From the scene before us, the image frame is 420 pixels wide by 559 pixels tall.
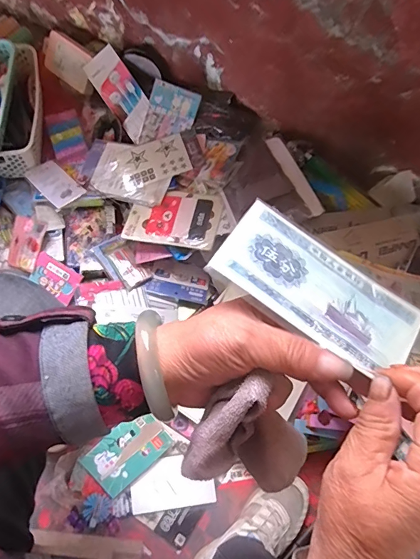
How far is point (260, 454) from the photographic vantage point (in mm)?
311

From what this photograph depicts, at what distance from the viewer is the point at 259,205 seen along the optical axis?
275mm

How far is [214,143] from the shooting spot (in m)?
0.847

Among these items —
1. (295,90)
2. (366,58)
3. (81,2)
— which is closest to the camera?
(366,58)

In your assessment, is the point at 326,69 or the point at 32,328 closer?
the point at 32,328

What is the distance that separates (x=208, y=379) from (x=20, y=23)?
3.809ft

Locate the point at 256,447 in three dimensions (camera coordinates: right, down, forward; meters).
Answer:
(0.036, 0.130, 0.308)

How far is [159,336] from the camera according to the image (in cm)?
25.6

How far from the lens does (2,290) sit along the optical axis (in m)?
0.337

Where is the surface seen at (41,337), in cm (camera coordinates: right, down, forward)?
(-10.8, 3.8, 25.5)

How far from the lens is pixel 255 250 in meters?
0.257

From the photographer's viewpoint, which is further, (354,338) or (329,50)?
(329,50)

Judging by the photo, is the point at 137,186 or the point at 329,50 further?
the point at 137,186

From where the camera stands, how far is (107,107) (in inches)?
34.78

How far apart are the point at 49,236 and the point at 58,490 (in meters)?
0.466

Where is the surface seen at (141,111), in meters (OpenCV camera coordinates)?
(-0.142, -0.342, 0.853)

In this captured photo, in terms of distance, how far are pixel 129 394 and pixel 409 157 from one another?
0.722m

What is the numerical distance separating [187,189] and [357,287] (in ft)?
1.960

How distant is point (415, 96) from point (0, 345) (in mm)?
700

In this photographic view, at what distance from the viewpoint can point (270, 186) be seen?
0.758 m

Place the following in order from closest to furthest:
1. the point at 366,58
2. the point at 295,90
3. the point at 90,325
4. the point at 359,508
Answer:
the point at 359,508 → the point at 90,325 → the point at 366,58 → the point at 295,90

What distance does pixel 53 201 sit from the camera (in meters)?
0.818

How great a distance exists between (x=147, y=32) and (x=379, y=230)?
0.596 metres
